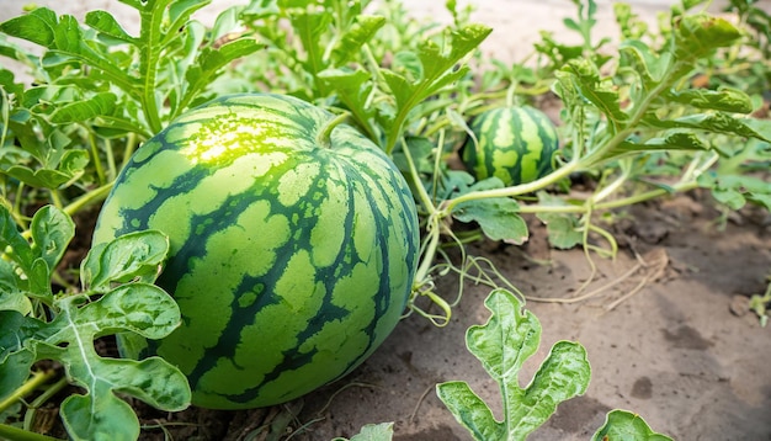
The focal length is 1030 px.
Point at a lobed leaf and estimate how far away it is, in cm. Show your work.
Position in the image: (125, 260)
Opposite edges: (80, 277), (168, 243)
Size in pixels = √((168 − 80)² + (277 − 243)²) = 94 px
Physical size ≈ 7.6 cm
Distance from the camera = focal length × physical size ÷ size in pixels = 1030 × 7.6 ÷ 94 = 83.3 cm
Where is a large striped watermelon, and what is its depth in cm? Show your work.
Position in the image: (269, 245)
Opposite edges: (217, 100), (318, 386)
Size in pixels = √((318 − 217)² + (386 − 100)²) = 303 px
Physical size ≈ 25.8 cm
Distance from the camera = focal length × physical size ÷ size in pixels = 1030 × 25.8 ÷ 303 = 87.7 cm
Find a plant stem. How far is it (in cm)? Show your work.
Position in the image: (515, 189)
Opposite edges: (442, 208), (579, 168)
Size in pixels = √((579 − 442)² + (208 − 168)²) = 143 px
Physical size ≈ 15.7 cm
Distance from the camera = focal length × physical size ÷ size in pixels = 1030 × 15.7 ÷ 143 = 113.1 cm
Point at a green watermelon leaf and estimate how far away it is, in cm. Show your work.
Position in the image: (713, 99)
Opposite edges: (664, 95), (751, 102)
Size in pixels = √((751 − 664)² + (102 − 95)²) = 87 px
Physical size ≈ 8.1 cm
Distance from the camera = focal length × physical size ÷ size in pixels = 1030 × 8.1 ÷ 87 = 95.9 cm
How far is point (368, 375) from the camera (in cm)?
108.2
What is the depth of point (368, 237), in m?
0.888
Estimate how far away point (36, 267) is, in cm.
84.8
